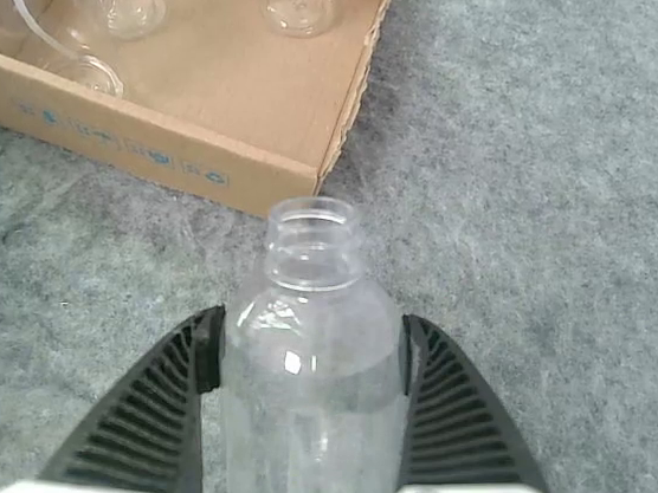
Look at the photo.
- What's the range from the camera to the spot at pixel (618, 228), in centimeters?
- About 29.3 cm from the camera.
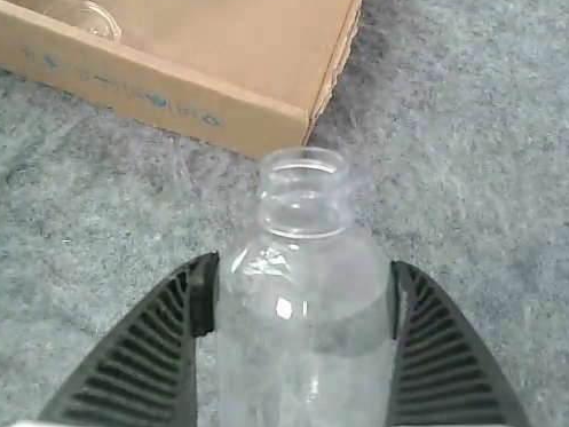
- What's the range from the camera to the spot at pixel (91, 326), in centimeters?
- About 22.2 cm from the camera.
